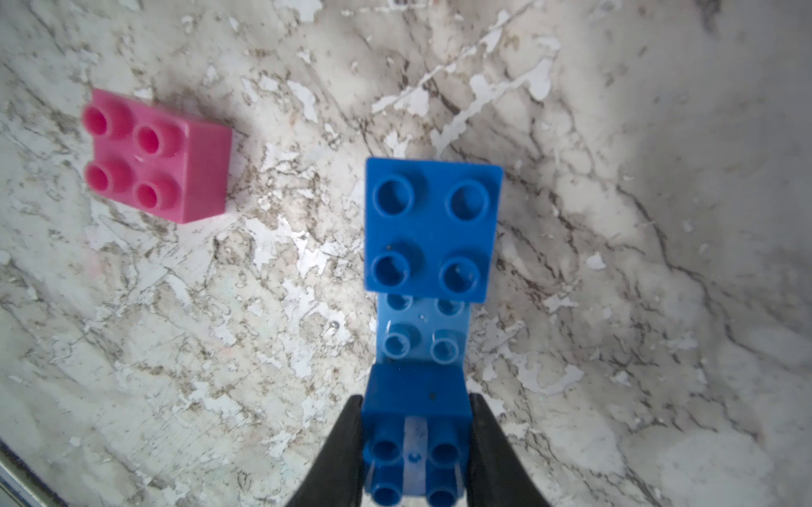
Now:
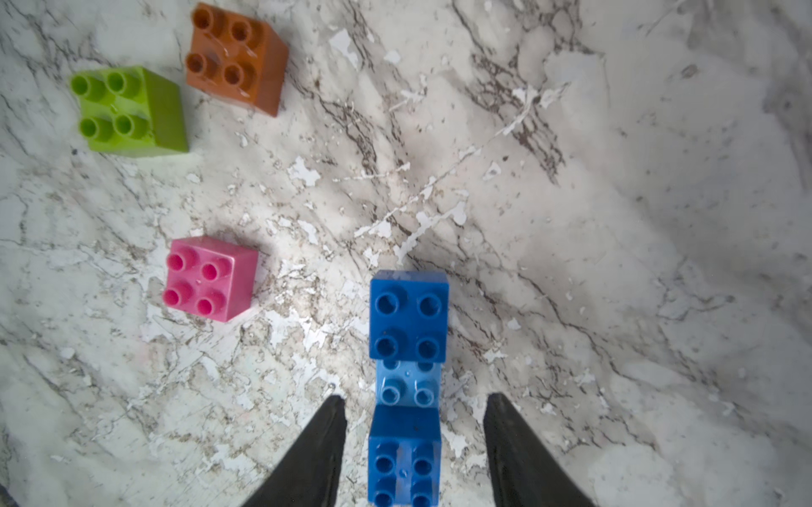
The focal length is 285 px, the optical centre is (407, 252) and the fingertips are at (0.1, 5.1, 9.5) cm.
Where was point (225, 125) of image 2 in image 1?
out of view
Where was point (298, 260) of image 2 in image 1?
[289, 146]
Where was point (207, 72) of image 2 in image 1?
out of view
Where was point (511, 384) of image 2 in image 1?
[576, 343]
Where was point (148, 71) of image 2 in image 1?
out of view
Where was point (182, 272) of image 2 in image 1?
[111, 140]
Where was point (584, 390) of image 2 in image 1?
[678, 358]
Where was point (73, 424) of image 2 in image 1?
[26, 343]
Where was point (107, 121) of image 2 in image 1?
out of view
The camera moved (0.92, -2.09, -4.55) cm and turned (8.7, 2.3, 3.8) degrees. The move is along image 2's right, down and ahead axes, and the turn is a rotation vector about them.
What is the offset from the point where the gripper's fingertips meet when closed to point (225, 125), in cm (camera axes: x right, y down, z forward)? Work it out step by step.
In image 1: out of view, so can't triangulate
Depth by eye ≈ 14.3 cm
Right of the camera ≈ -9.2 cm
Down from the camera ≈ -6.0 cm
Offset = (right, down, depth) - fingertips = (-9.2, -6.0, 14.3) - (0.1, 5.1, 9.5) = (-9.3, -11.1, 4.8) cm
Between the fingers? no
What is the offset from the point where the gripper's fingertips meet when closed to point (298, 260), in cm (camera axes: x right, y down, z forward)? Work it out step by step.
In image 1: (289, 146)
Lens distortion: small, but non-square pixels can throw off triangulation
Depth by eye ≈ 15.1 cm
Right of the camera = (x - centre x) * depth / focal length = (298 - 407) * 15.1 / 285 = -5.8 cm
Down from the camera = (y - centre y) * depth / focal length = (260 - 252) * 15.1 / 285 = 0.4 cm
Offset = (right, down, depth) - fingertips = (-5.8, 0.4, 15.1) - (0.1, 5.1, 9.5) = (-5.9, -4.7, 5.6) cm
Between the fingers? no
